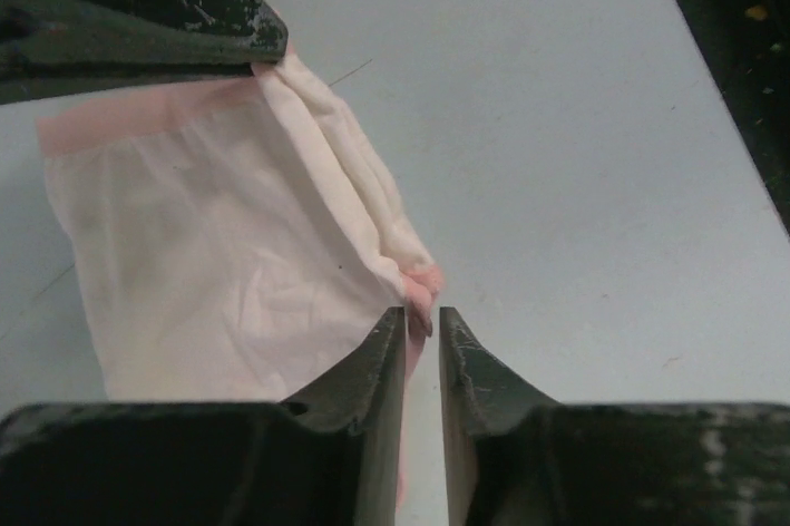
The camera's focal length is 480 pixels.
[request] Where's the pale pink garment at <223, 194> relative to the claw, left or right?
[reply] left
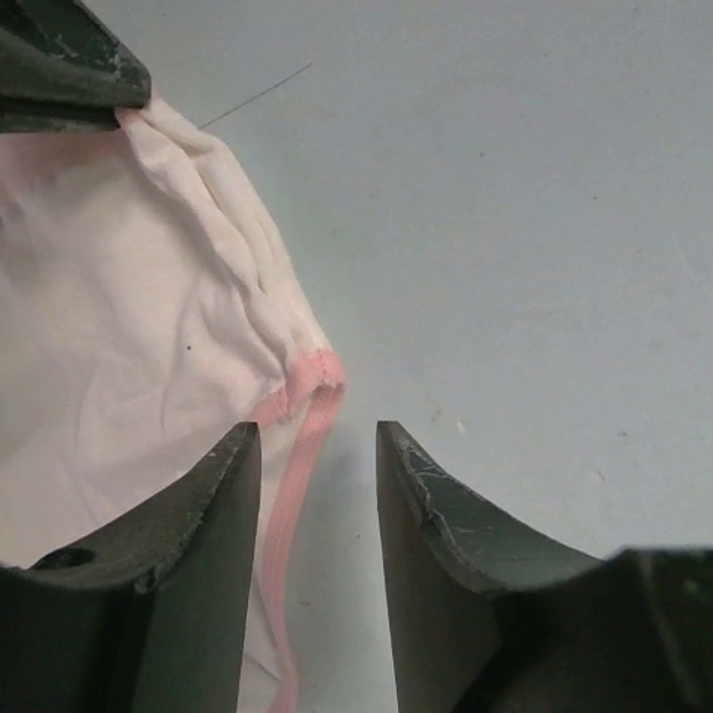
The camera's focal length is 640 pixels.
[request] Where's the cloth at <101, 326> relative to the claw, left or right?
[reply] left
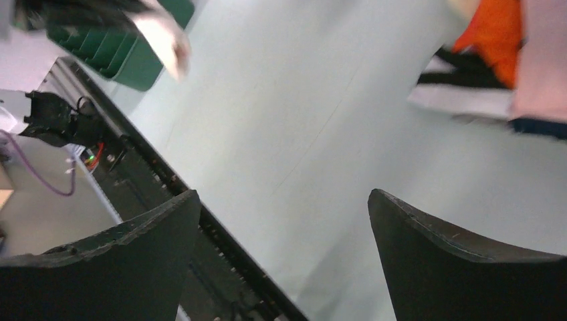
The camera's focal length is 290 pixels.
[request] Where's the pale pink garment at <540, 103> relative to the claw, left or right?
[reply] right
